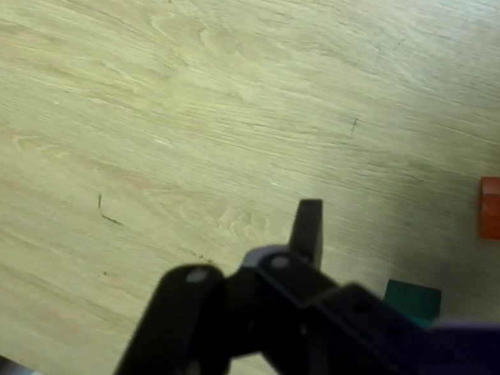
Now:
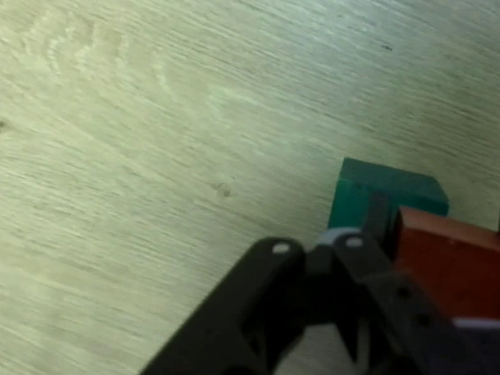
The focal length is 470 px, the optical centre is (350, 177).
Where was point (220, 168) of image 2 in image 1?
hidden
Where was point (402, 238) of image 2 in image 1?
moved
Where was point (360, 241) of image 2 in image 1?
on the gripper
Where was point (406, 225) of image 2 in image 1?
moved
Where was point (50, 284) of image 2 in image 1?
hidden
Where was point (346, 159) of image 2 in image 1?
[387, 286]
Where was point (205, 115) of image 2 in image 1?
hidden
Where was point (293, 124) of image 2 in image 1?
[357, 265]
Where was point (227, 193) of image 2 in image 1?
hidden
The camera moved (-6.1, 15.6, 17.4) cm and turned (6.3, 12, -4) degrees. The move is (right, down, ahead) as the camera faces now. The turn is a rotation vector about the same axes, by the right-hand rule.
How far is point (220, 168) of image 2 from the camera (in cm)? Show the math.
Match in image 1: hidden, so can't triangulate
Depth ≈ 25.3 cm
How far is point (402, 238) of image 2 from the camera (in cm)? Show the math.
Match in image 1: it moved, so can't triangulate
Depth ≈ 13.9 cm
